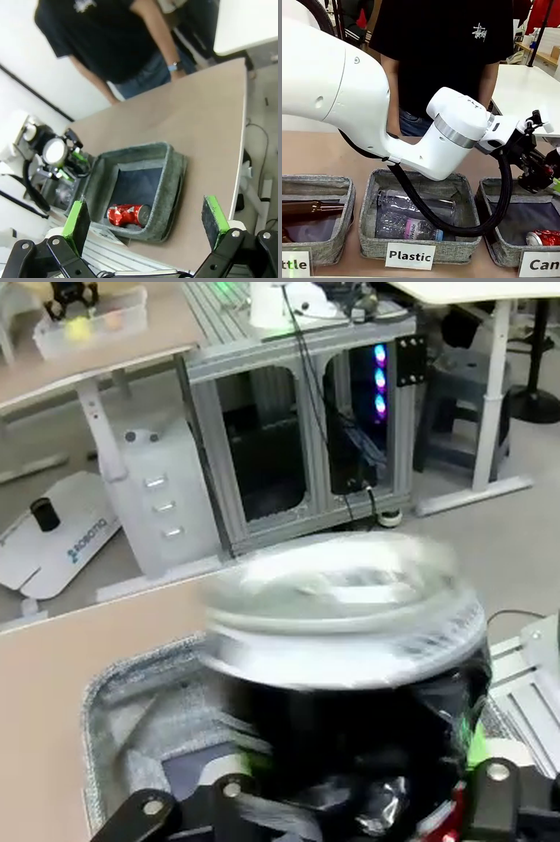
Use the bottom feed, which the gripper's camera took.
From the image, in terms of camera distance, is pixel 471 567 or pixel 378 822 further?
pixel 471 567

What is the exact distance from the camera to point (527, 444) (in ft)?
6.570

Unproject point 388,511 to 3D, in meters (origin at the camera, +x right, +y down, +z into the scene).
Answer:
(0.365, -0.170, 1.744)

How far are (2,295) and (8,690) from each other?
1.171 m

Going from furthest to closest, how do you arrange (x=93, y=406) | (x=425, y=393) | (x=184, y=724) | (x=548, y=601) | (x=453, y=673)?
(x=425, y=393) > (x=548, y=601) > (x=93, y=406) > (x=184, y=724) > (x=453, y=673)

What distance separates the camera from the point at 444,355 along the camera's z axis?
169.5cm

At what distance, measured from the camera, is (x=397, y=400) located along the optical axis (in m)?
1.399

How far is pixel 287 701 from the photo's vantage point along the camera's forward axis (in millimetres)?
92

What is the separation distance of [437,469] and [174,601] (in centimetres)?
166.8

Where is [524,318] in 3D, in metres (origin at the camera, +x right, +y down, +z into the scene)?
(1.502, -1.502, 2.773)

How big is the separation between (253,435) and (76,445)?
1.024 meters

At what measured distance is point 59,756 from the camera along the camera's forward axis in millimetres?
353

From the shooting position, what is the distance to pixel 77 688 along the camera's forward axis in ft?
1.299

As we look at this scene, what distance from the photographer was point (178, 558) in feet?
5.547

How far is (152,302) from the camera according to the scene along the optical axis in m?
1.346

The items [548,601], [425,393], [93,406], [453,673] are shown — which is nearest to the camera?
[453,673]

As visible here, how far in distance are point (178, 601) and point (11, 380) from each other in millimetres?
966

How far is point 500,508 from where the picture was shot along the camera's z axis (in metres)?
1.740

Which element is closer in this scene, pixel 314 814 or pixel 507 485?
pixel 314 814

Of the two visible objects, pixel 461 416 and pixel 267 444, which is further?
pixel 461 416

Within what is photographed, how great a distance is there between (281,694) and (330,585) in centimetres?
2.5

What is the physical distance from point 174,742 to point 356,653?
0.927 ft

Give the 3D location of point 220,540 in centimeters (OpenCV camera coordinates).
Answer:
(-18.8, -6.8, 167.5)
